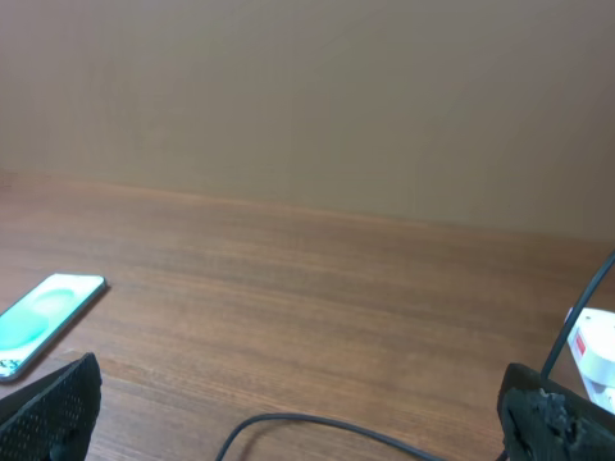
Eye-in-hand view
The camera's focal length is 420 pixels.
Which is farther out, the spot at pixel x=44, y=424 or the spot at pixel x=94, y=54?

The spot at pixel x=94, y=54

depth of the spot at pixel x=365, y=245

About 54.2 centimeters

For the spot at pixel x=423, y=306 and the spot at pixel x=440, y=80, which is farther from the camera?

The spot at pixel x=440, y=80

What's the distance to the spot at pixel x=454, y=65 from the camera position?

About 51.5 centimeters

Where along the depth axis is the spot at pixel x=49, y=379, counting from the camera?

About 7.8 centimeters

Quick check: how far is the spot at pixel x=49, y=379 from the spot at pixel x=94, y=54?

About 69.5 centimeters

